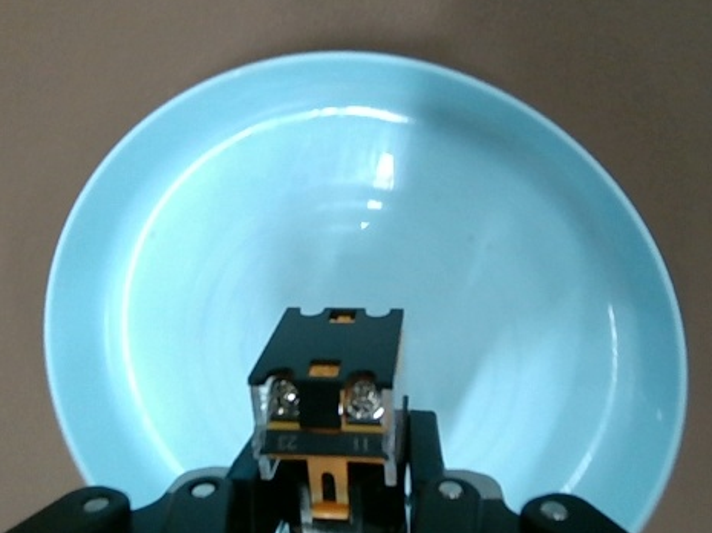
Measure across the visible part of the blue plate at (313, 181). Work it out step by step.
Physical size ≈ 17.6 cm
Edge pixels: (52, 268), (675, 301)
Size in the image = √((675 - 52)² + (301 - 268)²) = 624 px
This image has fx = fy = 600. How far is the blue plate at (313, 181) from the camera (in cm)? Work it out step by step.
Distance from the camera = focal length × physical size / size in the image = 600 × 17.6 / 624 = 16.9 cm
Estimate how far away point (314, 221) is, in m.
0.172
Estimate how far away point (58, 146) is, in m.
0.187
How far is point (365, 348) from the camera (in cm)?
12.4
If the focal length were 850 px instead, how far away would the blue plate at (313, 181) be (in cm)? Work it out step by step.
Distance from the camera = focal length × physical size / size in the image = 850 × 17.6 / 624 = 24.0 cm
